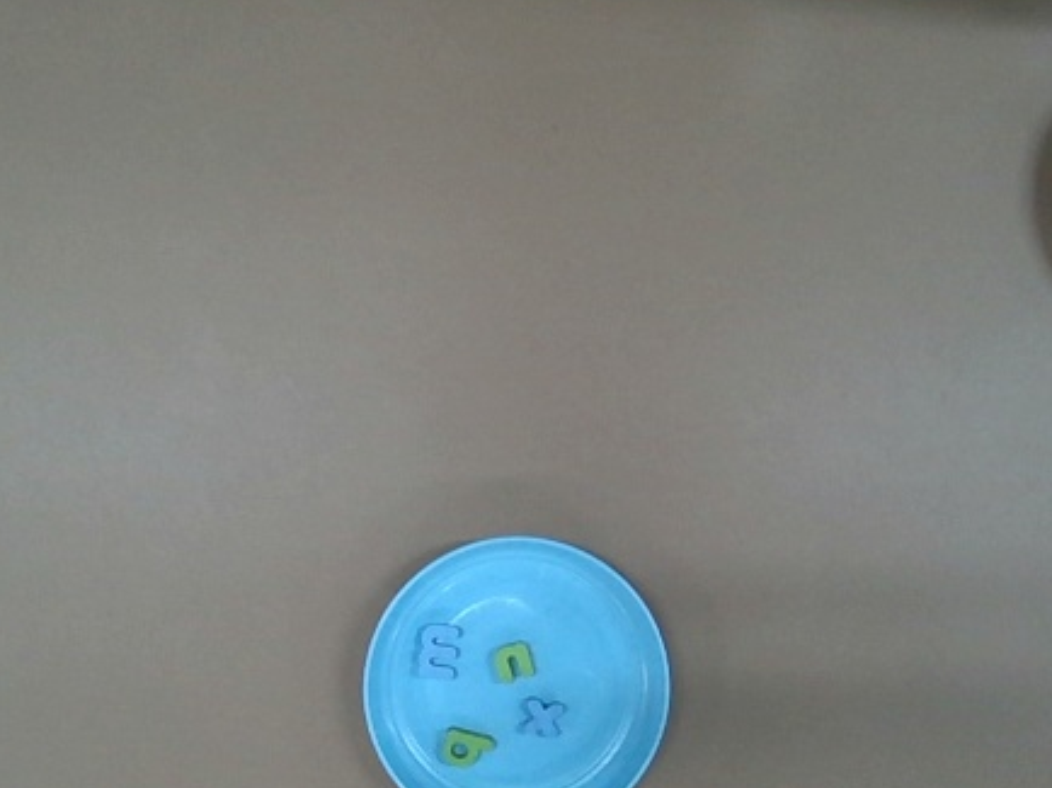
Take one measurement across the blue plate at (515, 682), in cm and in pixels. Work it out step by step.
Physical size ≈ 19.8 cm
Opposite edges: (364, 689), (667, 689)
Size in pixels = 667 − 364 = 303 px
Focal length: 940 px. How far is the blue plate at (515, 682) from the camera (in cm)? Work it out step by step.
Distance from the camera = focal length × physical size ÷ size in pixels = 940 × 19.8 ÷ 303 = 61.4 cm
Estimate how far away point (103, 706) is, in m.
0.627
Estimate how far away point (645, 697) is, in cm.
62.5
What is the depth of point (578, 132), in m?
0.631
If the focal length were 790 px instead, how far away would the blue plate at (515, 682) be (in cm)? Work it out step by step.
Distance from the camera = focal length × physical size ÷ size in pixels = 790 × 19.8 ÷ 303 = 51.6 cm
